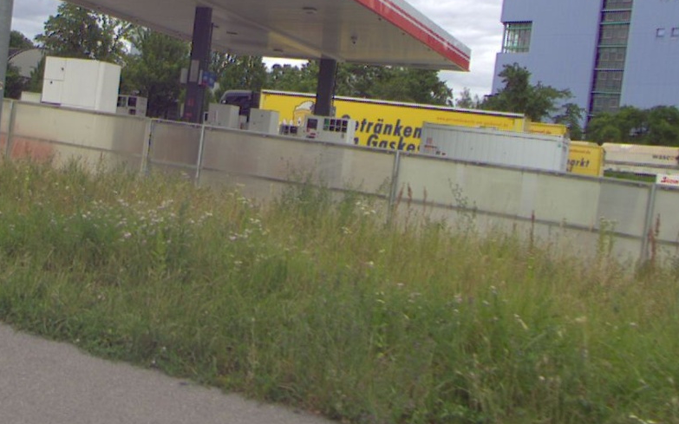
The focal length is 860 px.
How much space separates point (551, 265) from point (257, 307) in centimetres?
322

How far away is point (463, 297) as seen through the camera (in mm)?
5696

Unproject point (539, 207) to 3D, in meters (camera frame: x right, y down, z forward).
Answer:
(2.00, -0.06, 9.57)

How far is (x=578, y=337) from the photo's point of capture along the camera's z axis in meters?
5.51

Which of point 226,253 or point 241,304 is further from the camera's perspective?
point 226,253

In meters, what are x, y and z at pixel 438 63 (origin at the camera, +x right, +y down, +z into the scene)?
(3.58, -5.44, 33.81)

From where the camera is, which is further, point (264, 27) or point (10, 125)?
point (264, 27)

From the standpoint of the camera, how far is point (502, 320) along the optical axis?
5317 mm

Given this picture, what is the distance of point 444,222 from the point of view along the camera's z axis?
8.17m

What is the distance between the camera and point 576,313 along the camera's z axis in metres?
5.82

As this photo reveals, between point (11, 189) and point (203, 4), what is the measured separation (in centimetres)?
1619

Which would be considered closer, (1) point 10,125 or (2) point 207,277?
(2) point 207,277

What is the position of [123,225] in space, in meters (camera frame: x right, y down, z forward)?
(-1.59, 0.11, 6.20)

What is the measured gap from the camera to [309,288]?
608 centimetres

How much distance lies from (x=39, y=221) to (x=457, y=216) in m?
3.82

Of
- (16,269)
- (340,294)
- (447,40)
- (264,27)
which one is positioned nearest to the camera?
(340,294)

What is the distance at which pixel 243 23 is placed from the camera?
87.4ft

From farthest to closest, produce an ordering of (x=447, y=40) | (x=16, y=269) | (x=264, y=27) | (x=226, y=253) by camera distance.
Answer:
1. (x=447, y=40)
2. (x=264, y=27)
3. (x=226, y=253)
4. (x=16, y=269)

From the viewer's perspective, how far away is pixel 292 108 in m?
47.0

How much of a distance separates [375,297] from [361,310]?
0.70 metres

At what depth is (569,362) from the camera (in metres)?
4.95

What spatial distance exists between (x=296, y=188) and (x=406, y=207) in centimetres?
124

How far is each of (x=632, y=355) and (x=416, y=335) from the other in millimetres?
1191
